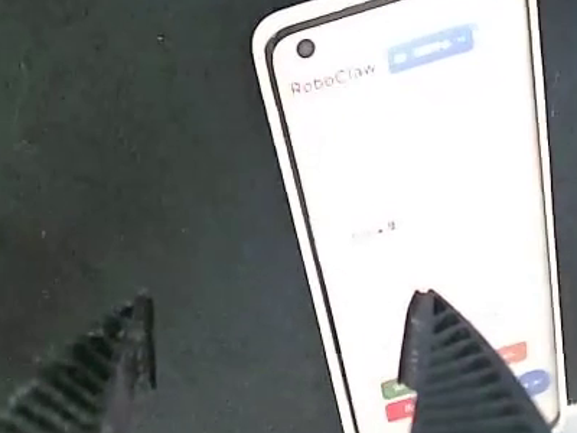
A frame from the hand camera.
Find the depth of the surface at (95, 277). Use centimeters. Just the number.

18.7

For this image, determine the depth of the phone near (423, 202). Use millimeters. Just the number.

192

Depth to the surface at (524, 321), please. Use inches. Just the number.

8.4

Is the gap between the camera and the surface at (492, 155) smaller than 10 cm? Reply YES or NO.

NO

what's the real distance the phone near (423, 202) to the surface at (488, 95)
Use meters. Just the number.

0.033

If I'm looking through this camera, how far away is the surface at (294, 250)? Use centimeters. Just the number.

19.4

